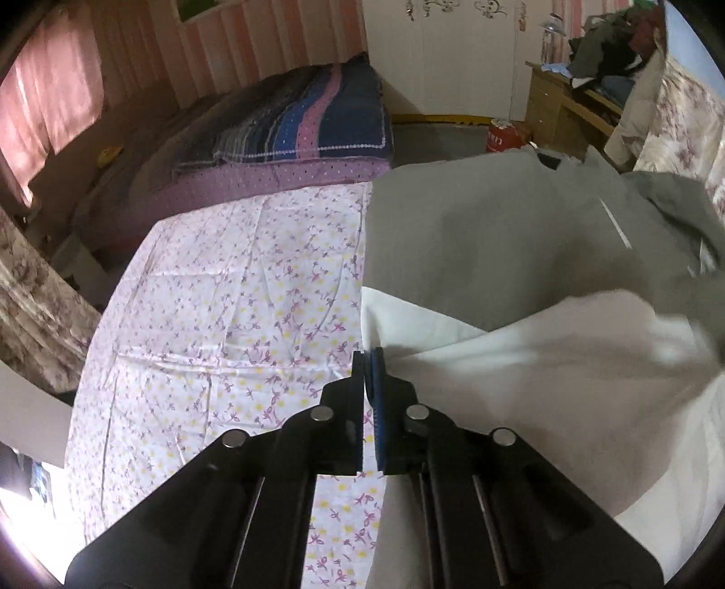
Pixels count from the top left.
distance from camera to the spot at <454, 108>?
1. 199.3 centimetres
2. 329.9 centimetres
1. 199.3 centimetres
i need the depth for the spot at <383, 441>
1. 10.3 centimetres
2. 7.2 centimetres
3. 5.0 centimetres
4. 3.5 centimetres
2. 7.2 centimetres
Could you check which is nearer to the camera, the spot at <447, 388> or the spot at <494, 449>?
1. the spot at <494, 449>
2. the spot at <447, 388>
1. the spot at <494, 449>
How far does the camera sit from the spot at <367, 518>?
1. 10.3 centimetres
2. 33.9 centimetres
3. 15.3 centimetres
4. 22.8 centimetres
1. 10.3 centimetres
